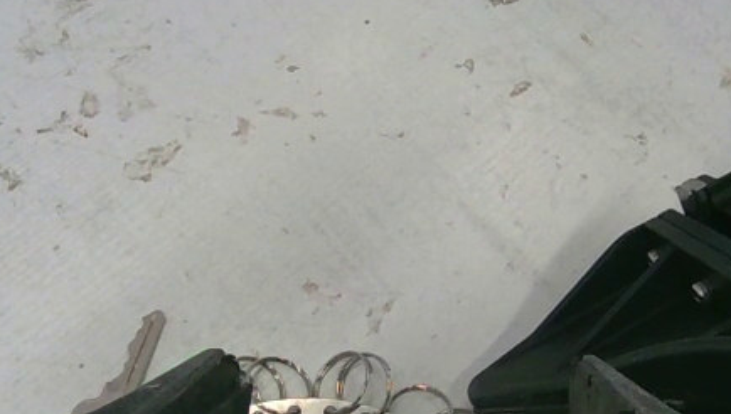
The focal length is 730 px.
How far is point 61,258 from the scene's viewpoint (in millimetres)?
255

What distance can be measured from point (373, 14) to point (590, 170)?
0.110 meters

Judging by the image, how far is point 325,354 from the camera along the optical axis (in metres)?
0.248

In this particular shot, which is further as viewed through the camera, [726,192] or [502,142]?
[502,142]

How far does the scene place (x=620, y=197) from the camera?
286 mm

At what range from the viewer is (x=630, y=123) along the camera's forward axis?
301mm

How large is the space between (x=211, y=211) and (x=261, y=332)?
49 millimetres

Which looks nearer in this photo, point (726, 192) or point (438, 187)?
point (726, 192)

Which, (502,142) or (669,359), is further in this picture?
(502,142)

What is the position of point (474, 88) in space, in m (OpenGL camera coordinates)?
(0.045, 0.048, -0.301)

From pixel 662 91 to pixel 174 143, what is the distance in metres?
0.202

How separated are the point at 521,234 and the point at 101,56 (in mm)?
172

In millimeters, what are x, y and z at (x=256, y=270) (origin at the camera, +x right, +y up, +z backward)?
(-37, -23, -259)

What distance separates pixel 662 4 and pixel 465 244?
15.7 cm

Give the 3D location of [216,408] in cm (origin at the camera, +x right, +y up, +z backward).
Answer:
(-2.6, -3.6, -13.0)

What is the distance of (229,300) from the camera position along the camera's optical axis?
254mm

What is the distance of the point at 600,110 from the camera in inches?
11.90

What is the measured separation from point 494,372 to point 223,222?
11.0cm

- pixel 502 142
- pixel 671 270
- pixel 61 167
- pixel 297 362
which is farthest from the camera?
pixel 502 142

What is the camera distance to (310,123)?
0.940 ft

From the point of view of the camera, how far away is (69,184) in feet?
0.875

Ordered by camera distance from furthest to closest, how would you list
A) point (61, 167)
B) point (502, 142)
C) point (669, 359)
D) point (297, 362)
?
point (502, 142), point (61, 167), point (297, 362), point (669, 359)

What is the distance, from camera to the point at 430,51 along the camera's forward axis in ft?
1.005
